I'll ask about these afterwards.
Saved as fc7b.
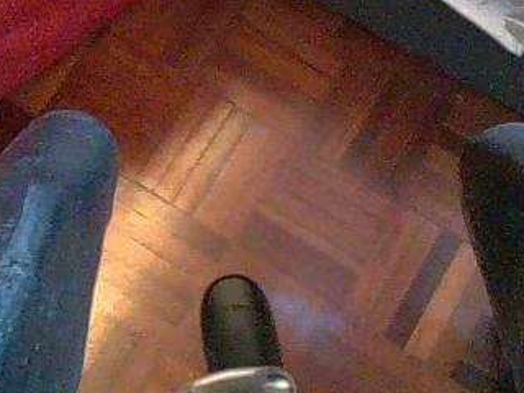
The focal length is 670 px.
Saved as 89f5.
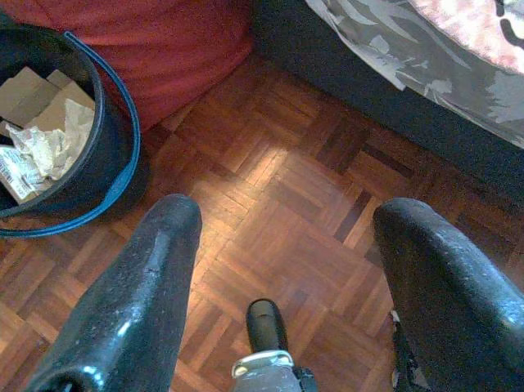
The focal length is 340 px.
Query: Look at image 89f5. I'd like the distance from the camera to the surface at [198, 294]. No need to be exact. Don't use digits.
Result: Sixty-seven centimetres.
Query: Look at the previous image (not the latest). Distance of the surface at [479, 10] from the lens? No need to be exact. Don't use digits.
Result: Forty-eight centimetres.
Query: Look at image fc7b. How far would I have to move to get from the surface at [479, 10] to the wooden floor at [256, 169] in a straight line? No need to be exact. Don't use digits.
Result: Thirty centimetres.
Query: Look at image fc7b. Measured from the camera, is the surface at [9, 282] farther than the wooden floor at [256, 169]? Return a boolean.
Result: False
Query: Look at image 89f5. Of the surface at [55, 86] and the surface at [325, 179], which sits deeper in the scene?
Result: The surface at [325, 179].
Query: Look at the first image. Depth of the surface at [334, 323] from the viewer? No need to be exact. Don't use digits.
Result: Sixty-eight centimetres.
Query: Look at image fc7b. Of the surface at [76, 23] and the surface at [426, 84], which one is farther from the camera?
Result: The surface at [426, 84].
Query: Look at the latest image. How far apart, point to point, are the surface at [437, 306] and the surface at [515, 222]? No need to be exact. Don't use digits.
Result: Eighty-one centimetres.
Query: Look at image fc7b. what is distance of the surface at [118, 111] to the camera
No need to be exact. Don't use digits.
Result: Seventy-one centimetres.
